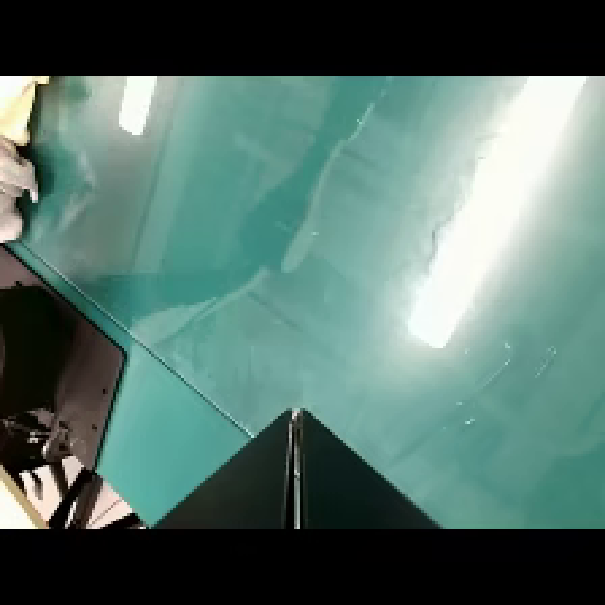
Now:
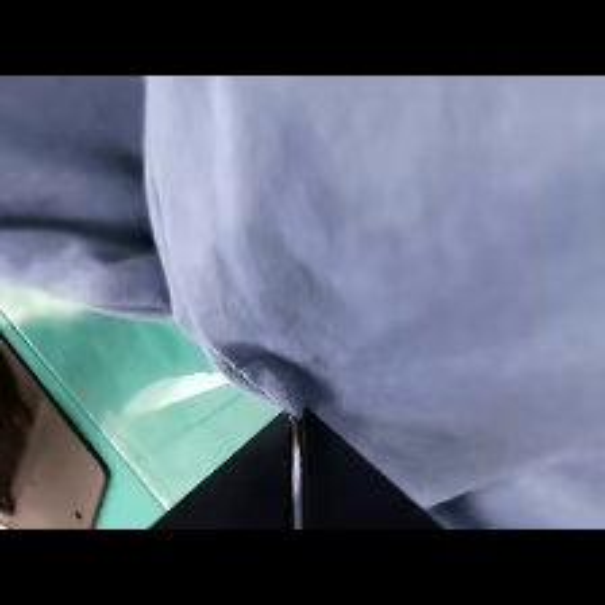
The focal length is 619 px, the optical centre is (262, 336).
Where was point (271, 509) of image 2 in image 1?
on the gripper
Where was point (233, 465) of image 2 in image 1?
on the gripper
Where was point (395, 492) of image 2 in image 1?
on the gripper
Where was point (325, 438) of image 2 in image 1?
on the gripper
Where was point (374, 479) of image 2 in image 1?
on the gripper
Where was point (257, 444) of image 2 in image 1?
on the gripper
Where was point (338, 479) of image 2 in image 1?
on the gripper
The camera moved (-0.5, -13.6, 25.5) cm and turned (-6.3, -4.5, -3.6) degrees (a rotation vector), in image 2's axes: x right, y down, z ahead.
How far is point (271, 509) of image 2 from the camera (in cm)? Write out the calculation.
Same point in image 1: it moves with the camera, so can't triangulate
Depth ≈ 11.1 cm
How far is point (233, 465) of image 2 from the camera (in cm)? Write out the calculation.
Same point in image 1: it moves with the camera, so can't triangulate
Depth ≈ 13.0 cm
